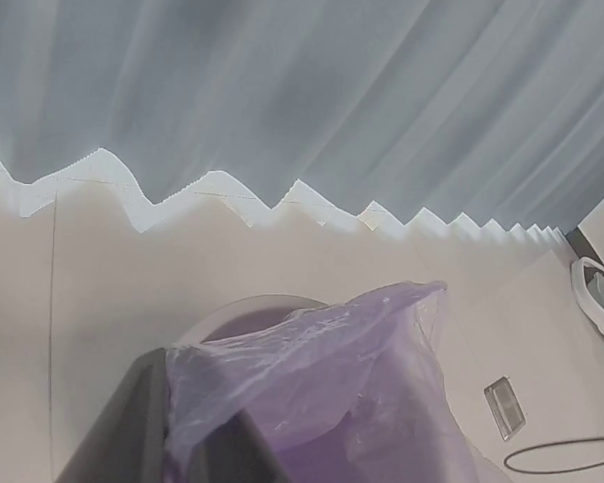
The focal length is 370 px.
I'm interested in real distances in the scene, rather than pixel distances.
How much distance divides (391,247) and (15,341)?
2.488 ft

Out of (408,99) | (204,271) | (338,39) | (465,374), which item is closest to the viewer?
(338,39)

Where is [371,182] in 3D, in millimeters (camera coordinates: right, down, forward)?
(140, -112, 747)

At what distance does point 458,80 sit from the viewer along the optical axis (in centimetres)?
59.4

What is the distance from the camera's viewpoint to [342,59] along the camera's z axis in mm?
492

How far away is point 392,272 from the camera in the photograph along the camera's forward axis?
0.822 meters

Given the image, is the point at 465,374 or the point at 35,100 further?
the point at 465,374

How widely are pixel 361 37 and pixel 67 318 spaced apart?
0.530 m

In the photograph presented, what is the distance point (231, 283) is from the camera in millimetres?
563

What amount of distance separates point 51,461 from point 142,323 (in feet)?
0.647

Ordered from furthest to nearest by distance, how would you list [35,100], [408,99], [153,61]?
[408,99] > [153,61] > [35,100]

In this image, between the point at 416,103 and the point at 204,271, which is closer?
the point at 204,271

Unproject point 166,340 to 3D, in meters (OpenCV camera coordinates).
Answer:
(-0.168, 0.134, 0.458)

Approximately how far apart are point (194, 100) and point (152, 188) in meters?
0.162

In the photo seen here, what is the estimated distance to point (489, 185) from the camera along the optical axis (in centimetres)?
102.5

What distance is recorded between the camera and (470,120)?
74.0 centimetres

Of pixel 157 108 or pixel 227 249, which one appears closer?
pixel 157 108

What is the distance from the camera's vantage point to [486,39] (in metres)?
0.542

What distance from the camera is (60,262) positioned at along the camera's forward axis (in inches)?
16.12

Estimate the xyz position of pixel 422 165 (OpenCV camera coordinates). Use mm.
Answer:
(266, -154, 811)

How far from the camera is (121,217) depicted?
0.509 m

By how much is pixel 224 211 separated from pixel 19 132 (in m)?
0.375

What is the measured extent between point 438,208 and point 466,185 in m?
0.092
